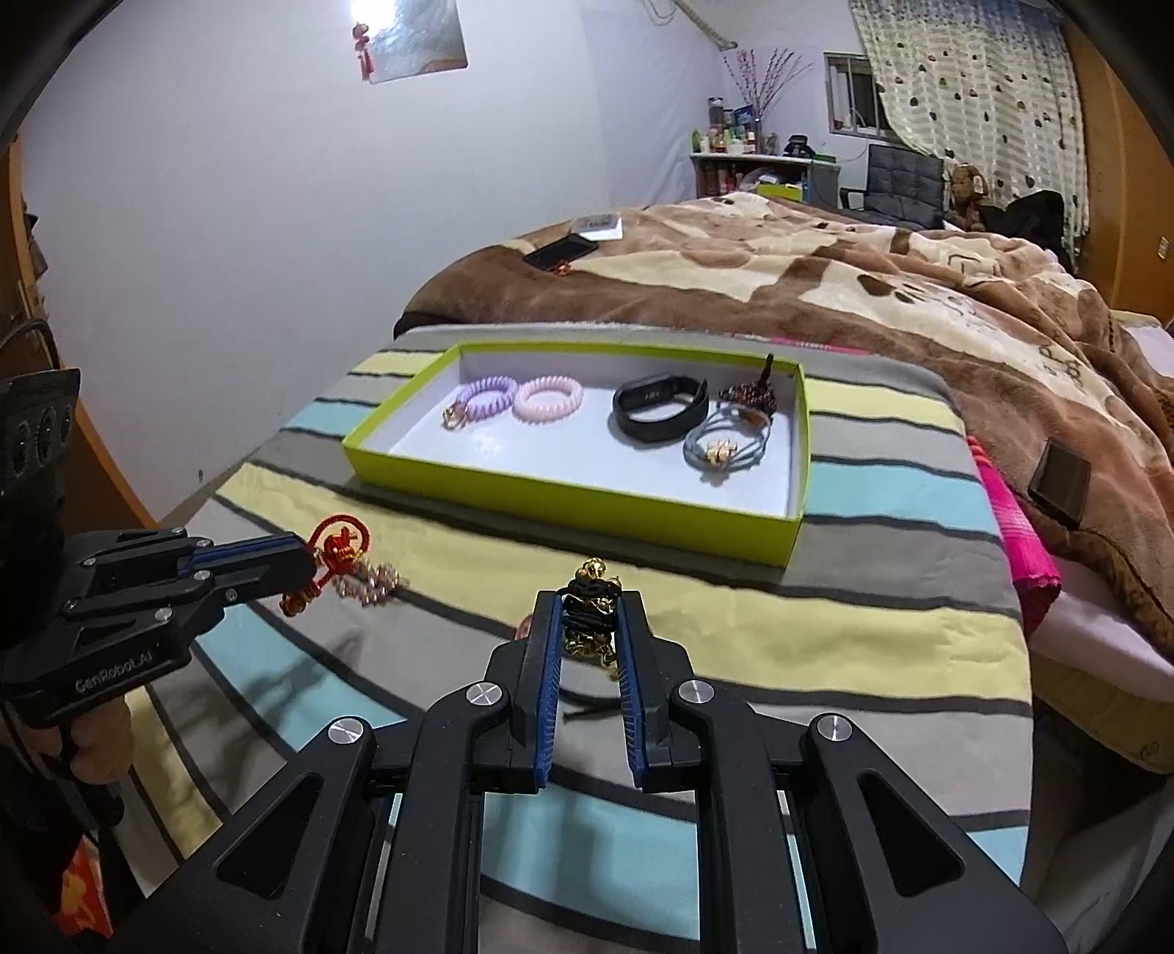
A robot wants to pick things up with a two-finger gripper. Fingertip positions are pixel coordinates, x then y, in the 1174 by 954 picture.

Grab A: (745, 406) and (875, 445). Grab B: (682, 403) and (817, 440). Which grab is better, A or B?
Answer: B

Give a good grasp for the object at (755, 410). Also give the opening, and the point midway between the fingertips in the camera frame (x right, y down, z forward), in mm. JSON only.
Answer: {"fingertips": [[603, 437], [646, 415]], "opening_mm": 35, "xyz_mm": [26, -42, 283]}

